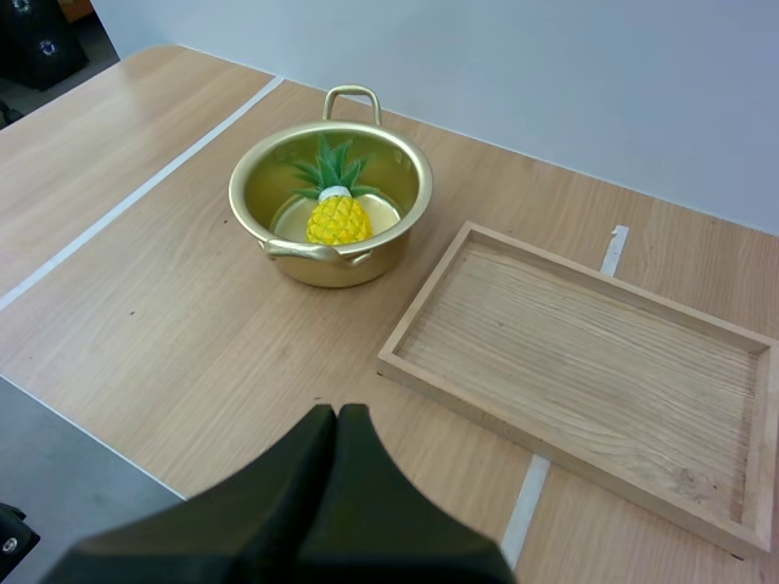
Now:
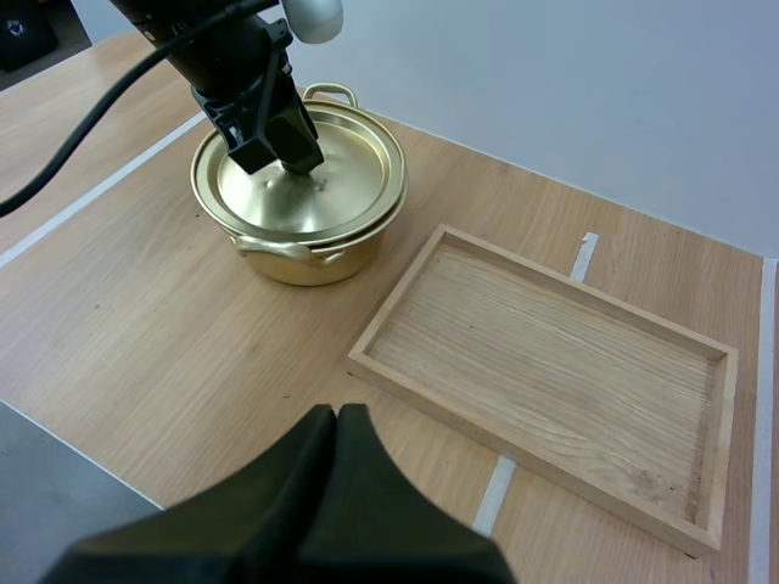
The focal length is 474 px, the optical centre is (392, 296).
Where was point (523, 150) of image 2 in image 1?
[548, 144]
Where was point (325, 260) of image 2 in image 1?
[353, 262]
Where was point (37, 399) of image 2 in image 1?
[79, 404]
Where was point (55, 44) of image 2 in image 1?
[85, 61]
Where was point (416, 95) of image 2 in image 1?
[438, 93]
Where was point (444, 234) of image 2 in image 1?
[471, 231]
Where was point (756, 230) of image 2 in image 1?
out of view
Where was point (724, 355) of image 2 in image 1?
[767, 348]
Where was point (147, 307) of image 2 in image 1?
[180, 312]
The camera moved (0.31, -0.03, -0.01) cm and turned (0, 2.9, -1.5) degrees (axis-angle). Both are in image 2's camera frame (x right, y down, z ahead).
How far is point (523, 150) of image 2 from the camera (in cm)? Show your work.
Same point in image 1: (548, 144)
Lens distortion: small
Corrected for the turn = (548, 144) rotated by (0, -2.9, 1.5) degrees = (526, 150)
Shift in x = 526 − 523 = 3 px, too small to triangulate
Depth by eye ≈ 50.1 cm
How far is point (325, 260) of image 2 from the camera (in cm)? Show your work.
Same point in image 1: (353, 262)
Lens distortion: small
Corrected for the turn = (353, 262) rotated by (0, -2.9, 1.5) degrees = (330, 260)
Shift in x = 330 − 325 = 5 px, too small to triangulate
Depth by eye ≈ 35.0 cm
